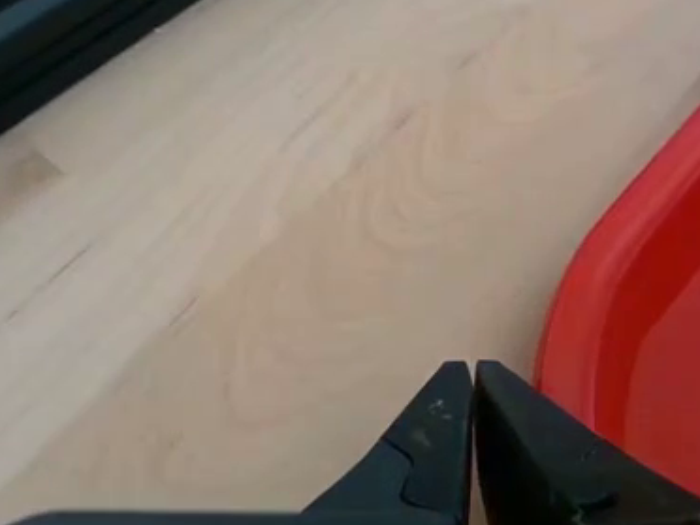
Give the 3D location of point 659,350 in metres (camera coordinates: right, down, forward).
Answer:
(0.064, 0.018, 0.120)

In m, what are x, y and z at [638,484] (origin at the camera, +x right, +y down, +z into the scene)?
(0.030, 0.023, 0.060)

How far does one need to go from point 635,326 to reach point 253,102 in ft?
0.33

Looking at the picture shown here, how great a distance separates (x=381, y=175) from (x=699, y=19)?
10.3 cm

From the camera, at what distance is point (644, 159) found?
0.471 feet

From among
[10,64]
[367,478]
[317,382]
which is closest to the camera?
[367,478]

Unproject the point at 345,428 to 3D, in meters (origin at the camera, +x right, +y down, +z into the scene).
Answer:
(-0.001, 0.032, 0.118)

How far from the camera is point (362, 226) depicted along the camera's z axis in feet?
0.45

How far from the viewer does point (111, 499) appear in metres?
0.11

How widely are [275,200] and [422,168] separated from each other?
1.37 inches

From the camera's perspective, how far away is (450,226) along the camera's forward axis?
13.7cm

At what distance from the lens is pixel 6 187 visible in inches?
5.66

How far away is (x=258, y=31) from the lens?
0.16m

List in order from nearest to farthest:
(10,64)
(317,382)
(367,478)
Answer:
(367,478) < (317,382) < (10,64)

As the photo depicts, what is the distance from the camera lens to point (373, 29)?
162mm

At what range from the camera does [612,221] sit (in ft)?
0.39

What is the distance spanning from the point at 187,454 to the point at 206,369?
17 millimetres

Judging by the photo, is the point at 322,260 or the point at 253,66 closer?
the point at 322,260

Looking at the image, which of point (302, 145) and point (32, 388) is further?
point (302, 145)

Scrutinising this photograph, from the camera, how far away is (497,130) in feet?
0.48

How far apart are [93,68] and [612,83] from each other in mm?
130

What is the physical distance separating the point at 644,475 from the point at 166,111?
0.429 ft

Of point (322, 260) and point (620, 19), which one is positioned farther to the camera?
point (620, 19)
